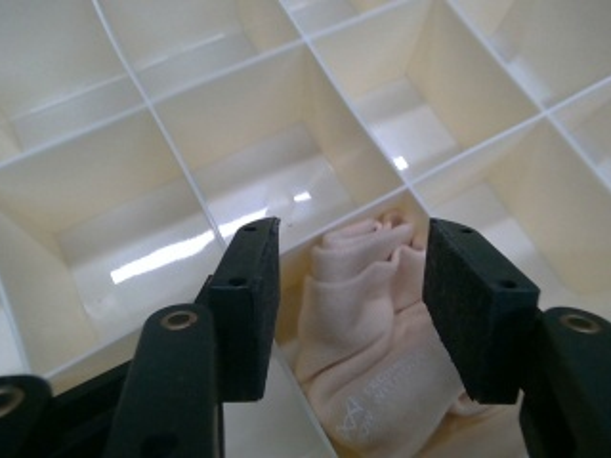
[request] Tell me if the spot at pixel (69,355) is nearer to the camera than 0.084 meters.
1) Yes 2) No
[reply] 2) No
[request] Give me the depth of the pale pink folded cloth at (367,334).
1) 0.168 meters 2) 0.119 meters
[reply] 2) 0.119 meters
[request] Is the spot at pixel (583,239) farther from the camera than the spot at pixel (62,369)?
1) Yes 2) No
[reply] 1) Yes
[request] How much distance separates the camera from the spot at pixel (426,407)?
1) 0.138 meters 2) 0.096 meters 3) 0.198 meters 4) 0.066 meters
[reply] 2) 0.096 meters
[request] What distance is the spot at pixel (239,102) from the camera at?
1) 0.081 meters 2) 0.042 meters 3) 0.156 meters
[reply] 3) 0.156 meters
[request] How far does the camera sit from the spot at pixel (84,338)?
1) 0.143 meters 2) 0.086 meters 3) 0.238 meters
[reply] 1) 0.143 meters
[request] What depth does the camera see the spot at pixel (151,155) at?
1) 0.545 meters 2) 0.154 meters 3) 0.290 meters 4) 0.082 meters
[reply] 2) 0.154 meters
